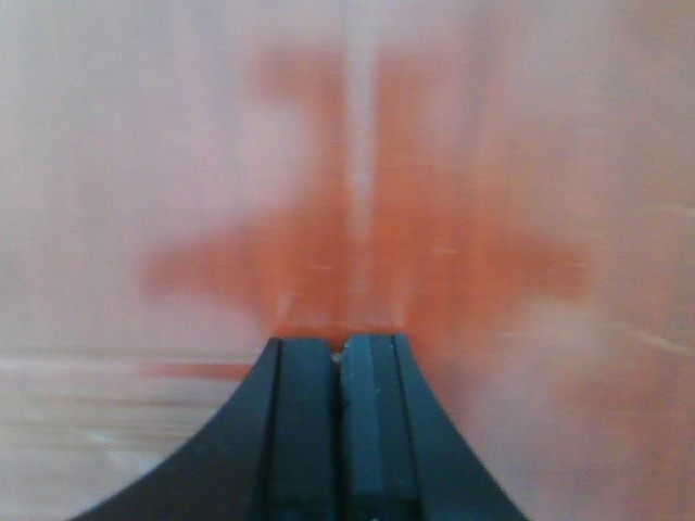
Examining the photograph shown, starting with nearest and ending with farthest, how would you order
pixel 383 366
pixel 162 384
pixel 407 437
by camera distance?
1. pixel 407 437
2. pixel 383 366
3. pixel 162 384

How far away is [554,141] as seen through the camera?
4.14 inches

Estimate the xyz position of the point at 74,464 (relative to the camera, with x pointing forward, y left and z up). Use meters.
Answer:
(0.129, 0.062, -0.054)

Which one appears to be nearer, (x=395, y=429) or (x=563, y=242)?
(x=395, y=429)

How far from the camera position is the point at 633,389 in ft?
0.40

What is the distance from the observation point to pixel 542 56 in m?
0.10

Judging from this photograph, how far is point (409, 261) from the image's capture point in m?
0.11

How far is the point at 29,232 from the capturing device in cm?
11.2

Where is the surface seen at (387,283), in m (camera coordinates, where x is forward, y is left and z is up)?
(0.114, -0.011, -0.010)

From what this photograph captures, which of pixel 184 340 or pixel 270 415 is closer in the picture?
pixel 270 415

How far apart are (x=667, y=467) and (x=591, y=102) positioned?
0.09m

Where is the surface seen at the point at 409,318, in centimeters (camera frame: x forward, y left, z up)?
(11.7, -1.6, -1.8)

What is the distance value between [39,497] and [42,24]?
109 millimetres

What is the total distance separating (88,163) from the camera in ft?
0.35

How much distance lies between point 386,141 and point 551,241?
0.130ft

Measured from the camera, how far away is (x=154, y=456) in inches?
5.06

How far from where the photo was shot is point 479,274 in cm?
11.4

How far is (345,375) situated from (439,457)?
3.0 cm

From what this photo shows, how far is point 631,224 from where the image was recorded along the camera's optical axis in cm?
11.0

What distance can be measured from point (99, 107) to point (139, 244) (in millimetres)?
28

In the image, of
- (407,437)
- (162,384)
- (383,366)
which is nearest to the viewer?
(407,437)
